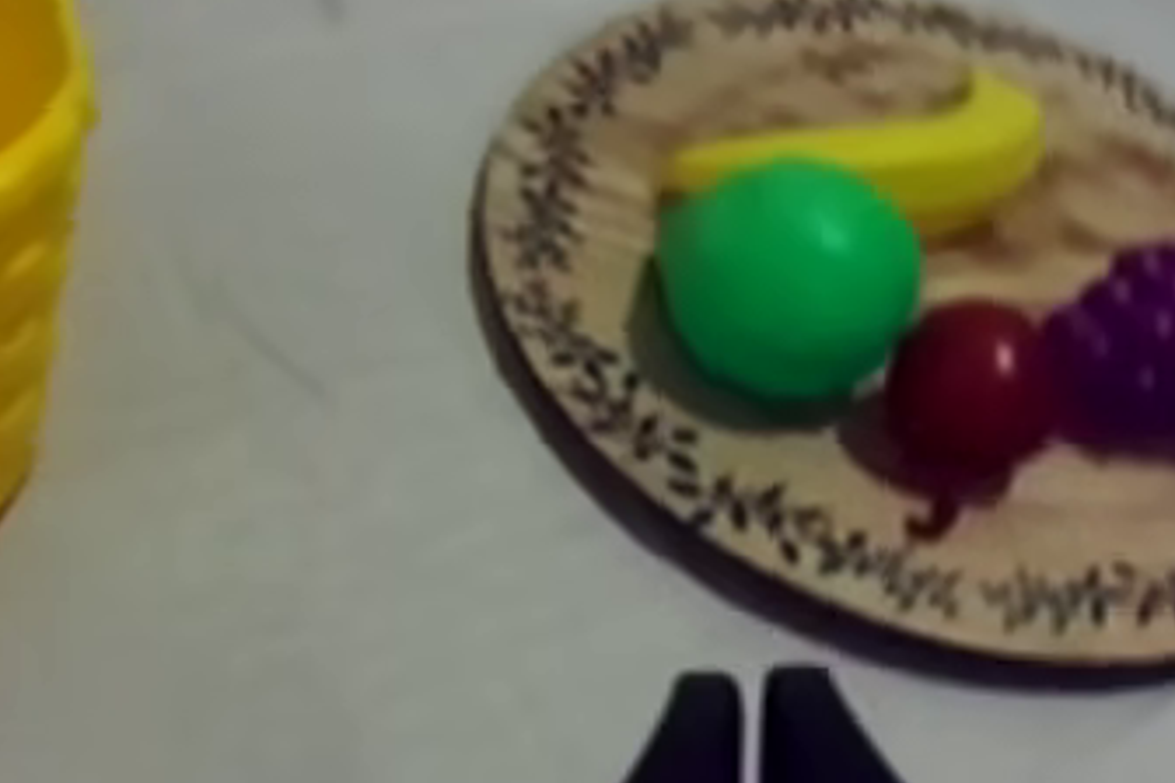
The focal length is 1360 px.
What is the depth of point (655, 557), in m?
0.349
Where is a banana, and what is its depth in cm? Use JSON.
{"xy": [949, 162], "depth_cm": 42.9}
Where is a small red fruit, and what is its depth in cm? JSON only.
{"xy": [966, 396], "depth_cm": 35.4}
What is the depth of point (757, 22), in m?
0.513
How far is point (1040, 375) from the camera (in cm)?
35.9
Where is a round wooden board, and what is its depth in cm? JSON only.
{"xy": [1145, 561], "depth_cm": 36.6}
